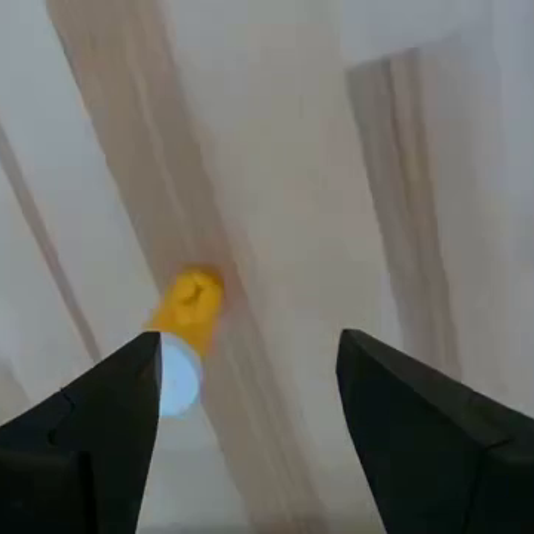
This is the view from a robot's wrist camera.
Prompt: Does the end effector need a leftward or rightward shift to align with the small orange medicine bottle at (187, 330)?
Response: left

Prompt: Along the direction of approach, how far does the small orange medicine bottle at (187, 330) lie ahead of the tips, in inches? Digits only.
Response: 1.5

